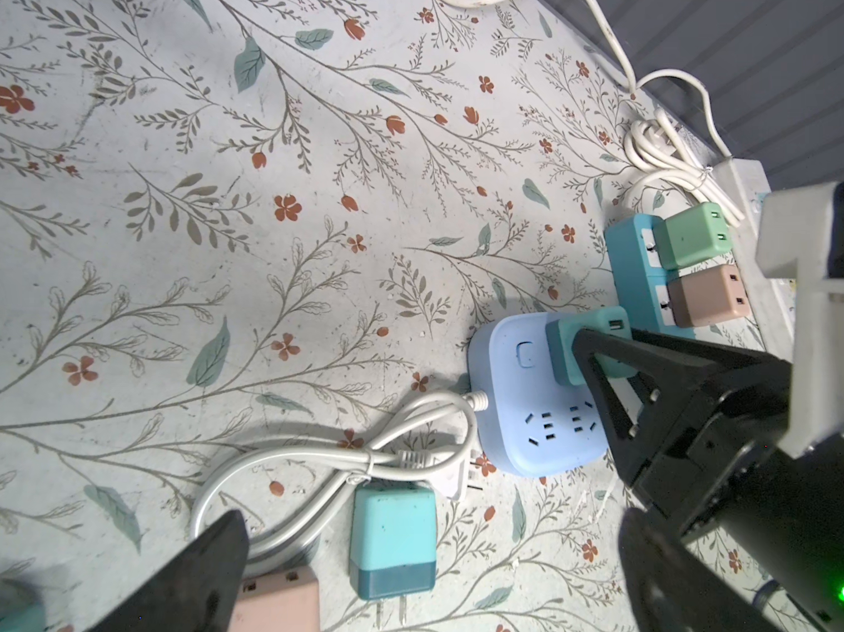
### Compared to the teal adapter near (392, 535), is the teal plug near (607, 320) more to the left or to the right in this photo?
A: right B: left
A: right

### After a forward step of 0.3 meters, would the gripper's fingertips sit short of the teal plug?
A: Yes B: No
B: No

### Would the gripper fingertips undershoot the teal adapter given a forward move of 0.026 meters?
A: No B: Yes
B: Yes

